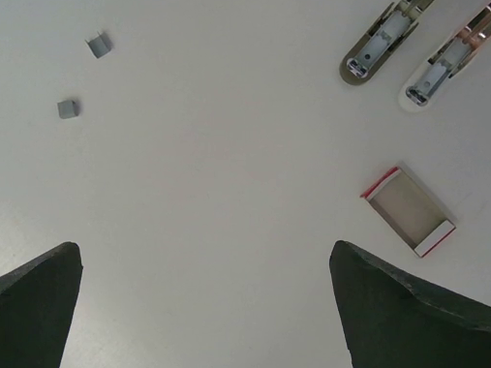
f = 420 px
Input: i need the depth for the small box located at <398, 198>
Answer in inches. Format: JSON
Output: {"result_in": 13}
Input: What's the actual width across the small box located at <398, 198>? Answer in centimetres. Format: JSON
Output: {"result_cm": 4}
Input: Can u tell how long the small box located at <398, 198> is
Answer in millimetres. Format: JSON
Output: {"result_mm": 67}
